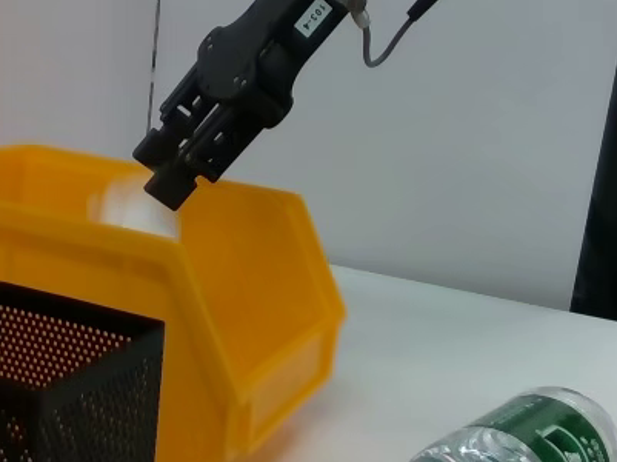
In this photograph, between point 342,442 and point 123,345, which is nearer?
point 123,345

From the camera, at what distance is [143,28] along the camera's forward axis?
0.83 meters

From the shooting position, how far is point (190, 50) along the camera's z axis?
33.28 inches

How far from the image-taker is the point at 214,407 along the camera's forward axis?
39.1 cm

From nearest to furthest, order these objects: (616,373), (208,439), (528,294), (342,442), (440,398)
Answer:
(208,439)
(342,442)
(440,398)
(616,373)
(528,294)

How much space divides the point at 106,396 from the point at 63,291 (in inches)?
5.16

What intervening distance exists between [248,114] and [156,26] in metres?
0.44

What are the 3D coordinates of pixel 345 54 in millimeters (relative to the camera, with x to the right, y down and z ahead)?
(32, -152, 808)

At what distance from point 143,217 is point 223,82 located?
0.12 m

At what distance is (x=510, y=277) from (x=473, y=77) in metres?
0.17

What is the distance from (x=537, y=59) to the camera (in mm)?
767

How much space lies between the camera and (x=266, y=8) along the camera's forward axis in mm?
427

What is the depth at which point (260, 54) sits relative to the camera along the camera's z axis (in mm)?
427

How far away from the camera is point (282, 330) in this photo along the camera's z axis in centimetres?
50.3

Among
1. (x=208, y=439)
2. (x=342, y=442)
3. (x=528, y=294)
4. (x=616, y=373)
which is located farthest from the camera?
(x=528, y=294)

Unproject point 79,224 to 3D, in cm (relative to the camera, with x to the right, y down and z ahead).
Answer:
(-9.7, -0.3, 39.3)

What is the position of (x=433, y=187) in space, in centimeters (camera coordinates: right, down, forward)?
(10.7, -3.8, 81.1)

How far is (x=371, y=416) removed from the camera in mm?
531

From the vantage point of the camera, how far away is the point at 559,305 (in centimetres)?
80.2

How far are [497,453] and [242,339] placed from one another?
176mm

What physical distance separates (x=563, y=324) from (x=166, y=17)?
433 millimetres

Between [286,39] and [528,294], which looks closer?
[286,39]
